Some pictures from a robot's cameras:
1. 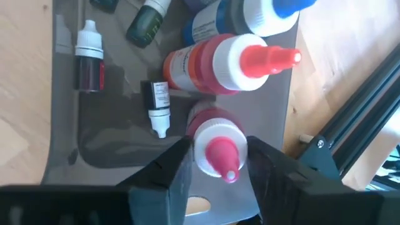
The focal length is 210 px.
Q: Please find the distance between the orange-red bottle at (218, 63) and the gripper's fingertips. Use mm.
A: 43mm
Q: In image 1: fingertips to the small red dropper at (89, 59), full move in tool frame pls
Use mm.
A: Left by 85mm, up by 40mm, forward by 45mm
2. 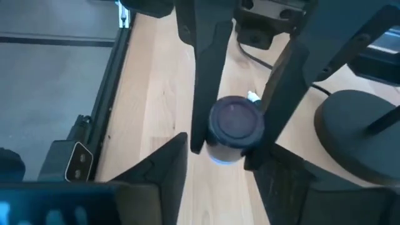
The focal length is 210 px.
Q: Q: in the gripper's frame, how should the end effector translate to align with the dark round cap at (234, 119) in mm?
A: Right by 3mm, up by 25mm
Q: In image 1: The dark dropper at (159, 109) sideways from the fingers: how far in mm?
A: Left by 43mm
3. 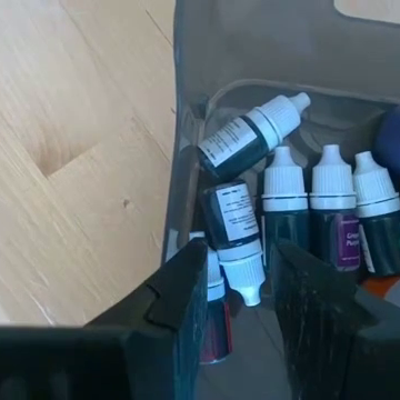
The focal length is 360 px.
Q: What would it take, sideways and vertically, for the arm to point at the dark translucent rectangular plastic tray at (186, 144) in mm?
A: Left by 19mm, up by 23mm
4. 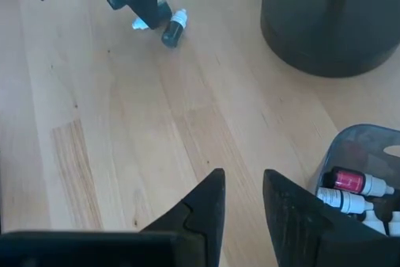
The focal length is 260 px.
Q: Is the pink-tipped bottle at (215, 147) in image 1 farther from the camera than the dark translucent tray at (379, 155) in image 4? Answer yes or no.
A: No
